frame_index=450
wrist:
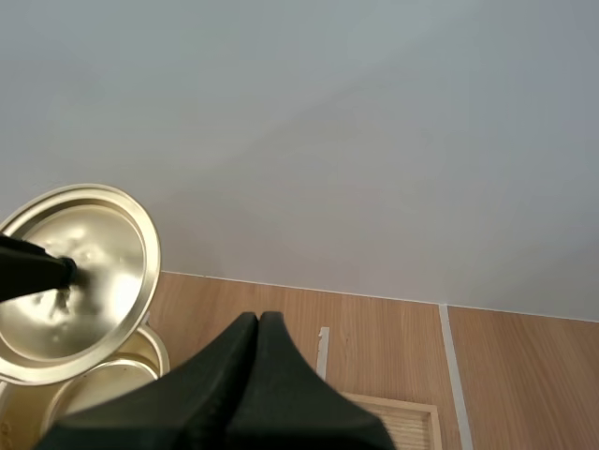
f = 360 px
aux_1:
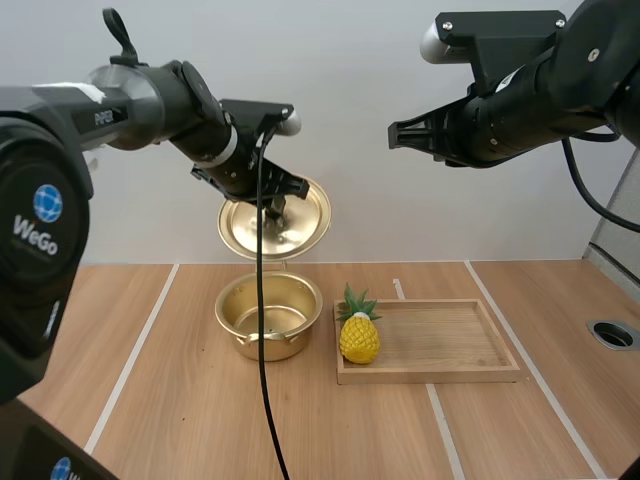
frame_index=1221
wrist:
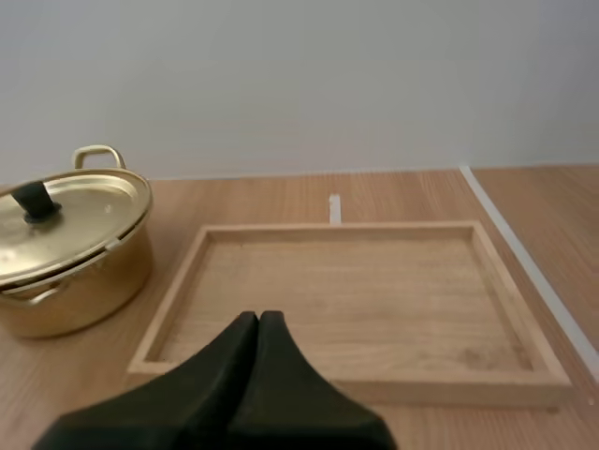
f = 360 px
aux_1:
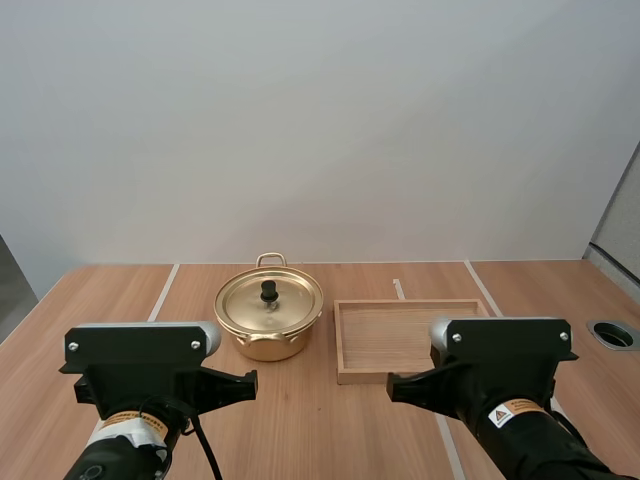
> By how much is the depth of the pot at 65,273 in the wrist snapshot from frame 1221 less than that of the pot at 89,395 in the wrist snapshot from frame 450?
17.5 cm.
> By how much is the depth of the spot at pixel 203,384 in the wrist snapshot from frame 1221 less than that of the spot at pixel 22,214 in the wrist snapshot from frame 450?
26.5 cm.
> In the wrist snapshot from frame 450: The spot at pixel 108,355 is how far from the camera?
26.9 cm.
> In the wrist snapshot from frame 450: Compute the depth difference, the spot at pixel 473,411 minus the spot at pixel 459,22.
15.7 cm.
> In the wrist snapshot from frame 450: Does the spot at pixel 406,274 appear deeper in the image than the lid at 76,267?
Yes.
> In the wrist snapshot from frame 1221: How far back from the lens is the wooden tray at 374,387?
21.4 cm.
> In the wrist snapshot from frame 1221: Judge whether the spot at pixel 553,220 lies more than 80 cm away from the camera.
No.
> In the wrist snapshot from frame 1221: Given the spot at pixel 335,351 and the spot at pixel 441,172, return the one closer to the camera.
The spot at pixel 335,351.
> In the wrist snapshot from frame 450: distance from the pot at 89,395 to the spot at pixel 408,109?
46.0 cm.
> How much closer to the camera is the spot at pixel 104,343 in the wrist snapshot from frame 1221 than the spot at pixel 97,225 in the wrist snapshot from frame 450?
4.5 cm.
